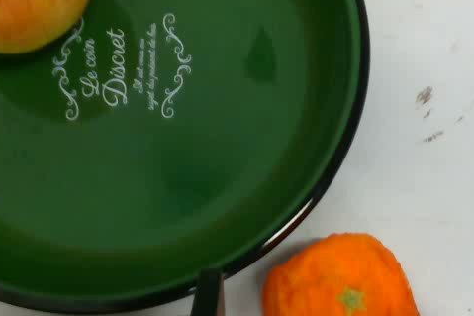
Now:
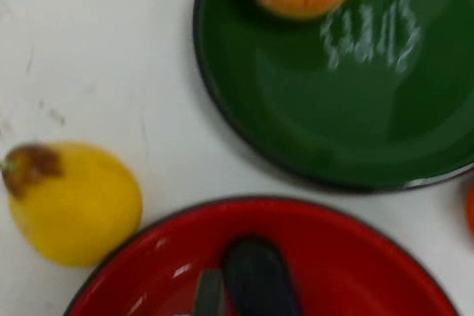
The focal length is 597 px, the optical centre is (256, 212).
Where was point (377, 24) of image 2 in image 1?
[132, 54]
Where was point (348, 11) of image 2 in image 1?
[92, 38]
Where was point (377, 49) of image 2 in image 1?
[134, 88]
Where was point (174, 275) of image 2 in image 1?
out of view
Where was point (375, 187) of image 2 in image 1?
[107, 301]
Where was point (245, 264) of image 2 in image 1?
out of view
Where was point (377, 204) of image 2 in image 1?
[136, 315]
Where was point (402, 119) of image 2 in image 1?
[169, 187]
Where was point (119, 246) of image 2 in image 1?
out of view
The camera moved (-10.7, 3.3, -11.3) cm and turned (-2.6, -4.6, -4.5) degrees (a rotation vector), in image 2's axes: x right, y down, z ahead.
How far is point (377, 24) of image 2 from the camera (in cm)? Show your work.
Match in image 1: (132, 54)
Lens distortion: small
Corrected for the turn = (132, 54) rotated by (2.6, 4.6, 4.5) degrees = (194, 19)
Parallax in x = 194 − 377 = -183 px
Pixels from centre = 194 − 256 = -62 px
Depth = (focal length × move right − pixels from centre × move ahead) / parallax = (597 × (-10.7) − (-62) × (-11.3)) / (-183) = (-6387.9 − 700.6) / (-183) = -7088.5 / (-183) = 38.7 cm
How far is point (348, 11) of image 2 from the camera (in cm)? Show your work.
Match in image 1: (92, 38)
Lens distortion: small
Corrected for the turn = (92, 38) rotated by (2.6, 4.6, 4.5) degrees = (156, 1)
Parallax in x = 156 − 348 = -192 px
Pixels from centre = 156 − 256 = -100 px
Depth = (focal length × move right − pixels from centre × move ahead) / parallax = (597 × (-10.7) − (-100) × (-11.3)) / (-192) = (-6387.9 − 1130) / (-192) = -7517.9 / (-192) = 39.2 cm
